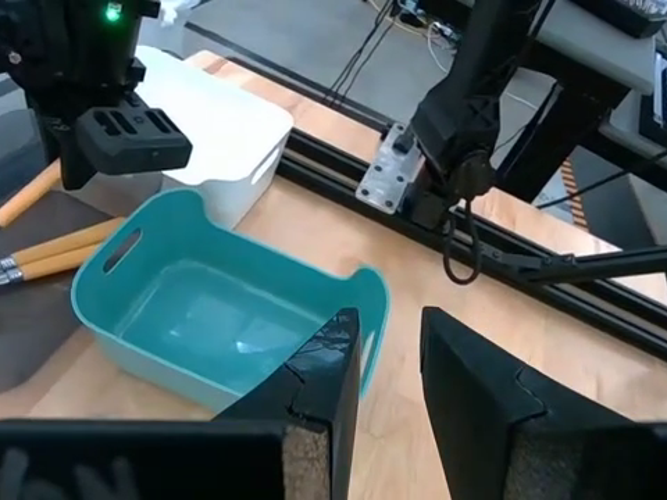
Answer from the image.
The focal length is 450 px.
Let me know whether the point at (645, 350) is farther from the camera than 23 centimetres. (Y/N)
Y
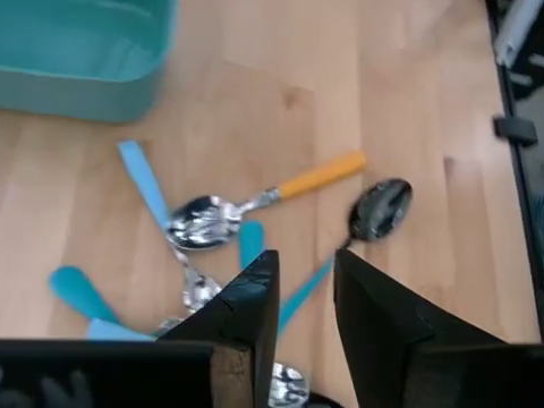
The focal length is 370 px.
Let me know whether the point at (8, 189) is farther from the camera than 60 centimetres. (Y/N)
N
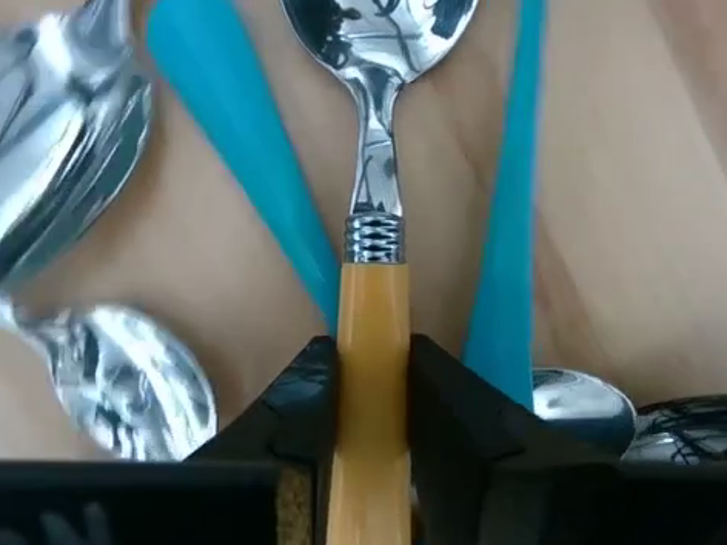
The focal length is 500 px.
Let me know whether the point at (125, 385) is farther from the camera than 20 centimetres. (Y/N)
N
